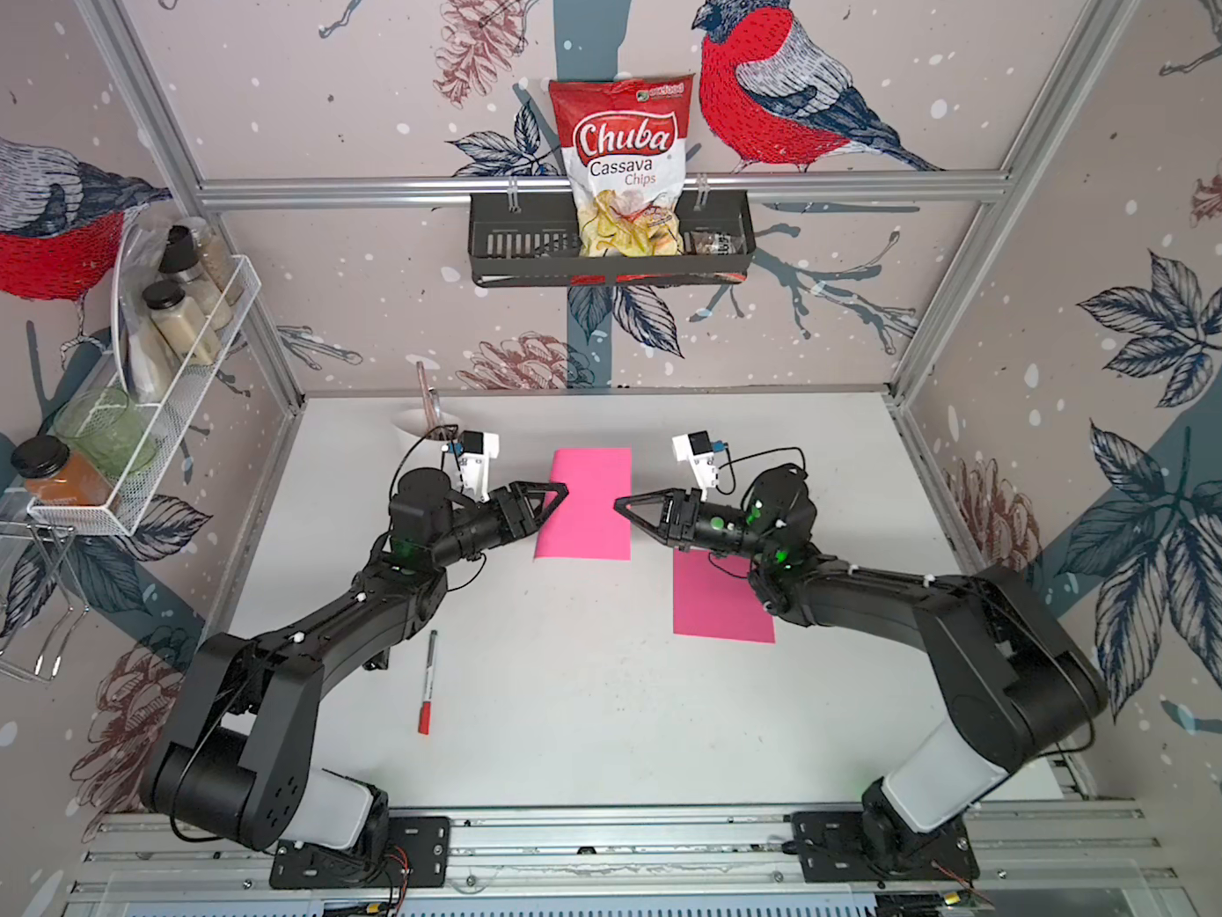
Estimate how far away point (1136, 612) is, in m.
0.776
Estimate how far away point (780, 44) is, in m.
0.841
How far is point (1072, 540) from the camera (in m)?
0.870
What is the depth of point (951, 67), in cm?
84.5
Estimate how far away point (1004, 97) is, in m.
0.876
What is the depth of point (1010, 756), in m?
0.463
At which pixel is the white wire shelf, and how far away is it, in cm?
(180, 294), 77.3 cm
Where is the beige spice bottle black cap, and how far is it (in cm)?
(180, 322), 77.3 cm
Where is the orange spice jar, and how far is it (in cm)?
(52, 472), 59.9 cm
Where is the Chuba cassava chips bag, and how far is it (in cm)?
(623, 139), 81.3 cm
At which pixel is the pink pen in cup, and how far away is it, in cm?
(429, 398), 105.5 cm
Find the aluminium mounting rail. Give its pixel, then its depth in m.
(142, 859), 0.759 m
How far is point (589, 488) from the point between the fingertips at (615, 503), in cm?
3.9
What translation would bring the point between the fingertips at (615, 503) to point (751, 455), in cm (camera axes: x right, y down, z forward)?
16.5, -6.1, -2.2
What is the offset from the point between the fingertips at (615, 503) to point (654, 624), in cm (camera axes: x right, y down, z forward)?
6.6, 18.7, 12.6
